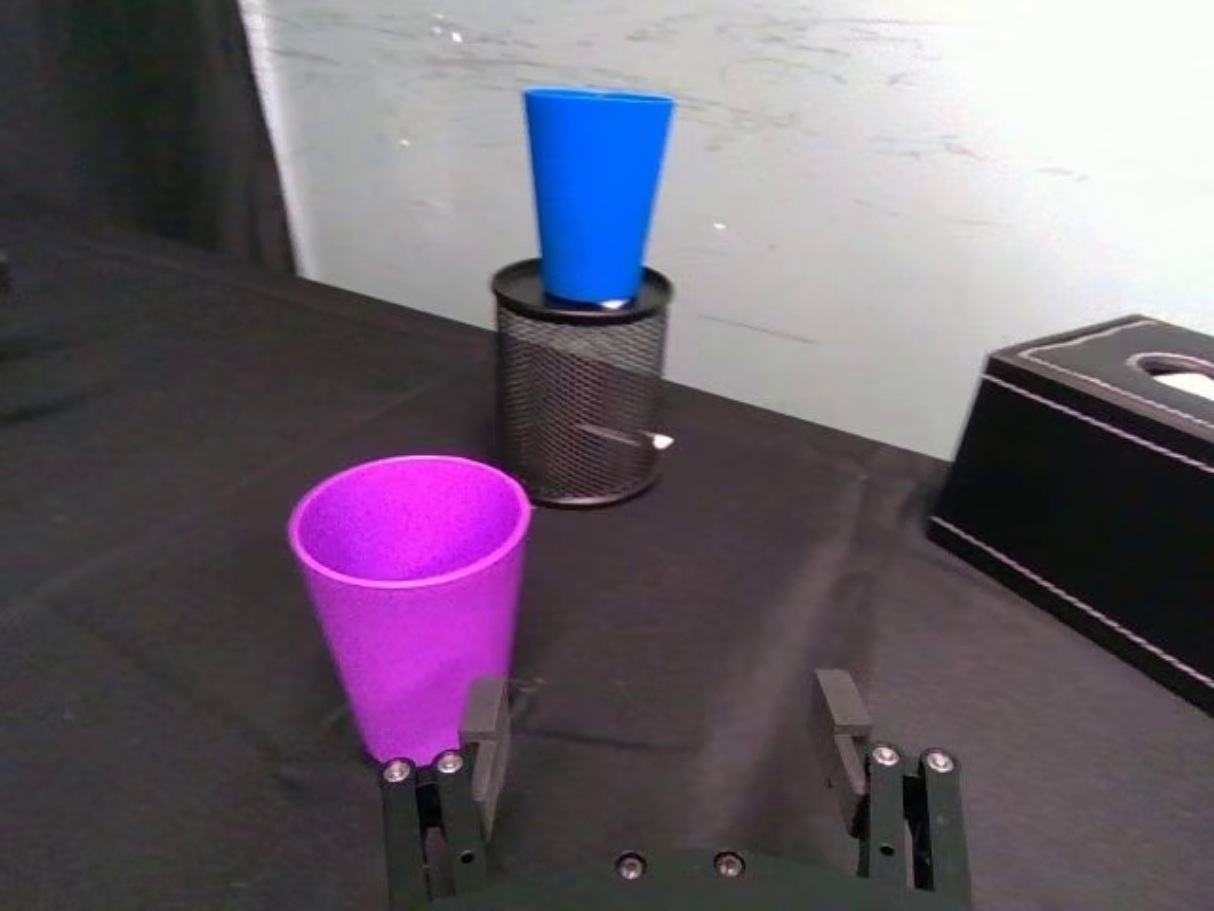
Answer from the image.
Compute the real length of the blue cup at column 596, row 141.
~3.3 inches.
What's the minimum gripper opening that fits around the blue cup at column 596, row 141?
~1.9 inches.
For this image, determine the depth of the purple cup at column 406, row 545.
~9.2 inches.
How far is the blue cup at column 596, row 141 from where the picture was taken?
~11.4 inches.
